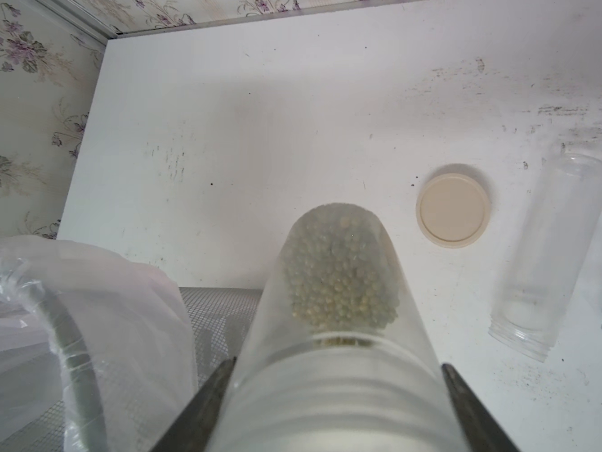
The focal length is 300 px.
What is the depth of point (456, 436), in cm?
6.4
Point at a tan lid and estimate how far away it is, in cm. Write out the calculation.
Position in the image: (453, 206)
Edge pixels: (453, 173), (453, 247)
Span in the image = 247 - 173 = 74 px
True span ≈ 8.1 cm
Distance from the camera = focal length · true span / span in the image = 300 · 8.1 / 74 = 32.8 cm
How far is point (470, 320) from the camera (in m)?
0.33
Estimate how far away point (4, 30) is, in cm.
54.3
